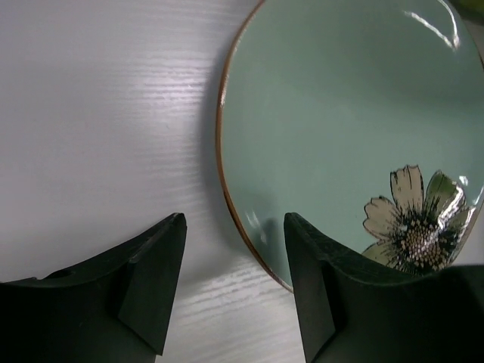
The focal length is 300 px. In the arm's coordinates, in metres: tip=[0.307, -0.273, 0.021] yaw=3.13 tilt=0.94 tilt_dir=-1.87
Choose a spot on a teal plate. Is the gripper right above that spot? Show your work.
Teal plate: pixel (350, 126)
Going straight down, the gripper lands at: (232, 218)
Offset right in the image ≈ 0.076 m
Offset up in the image ≈ 0.051 m
Image right, in the arm's axes = (cos(yaw), sin(yaw)) = (cos(3.13), sin(3.13)) = (-1.000, 0.012)
Image up, in the arm's axes = (-sin(yaw), cos(yaw)) = (-0.012, -1.000)
Move = offset right * image right + offset up * image up = 0.076 * (-1.000, 0.012) + 0.051 * (-0.012, -1.000) = (-0.077, -0.050) m
New position = tip + move = (0.307, -0.273) + (-0.077, -0.050) = (0.230, -0.323) m
Length of the move = sqrt((-0.077)^2 + (-0.050)^2) = 0.092 m
Lined up (within 0.02 m)? 0.092 >= 0.02, so no
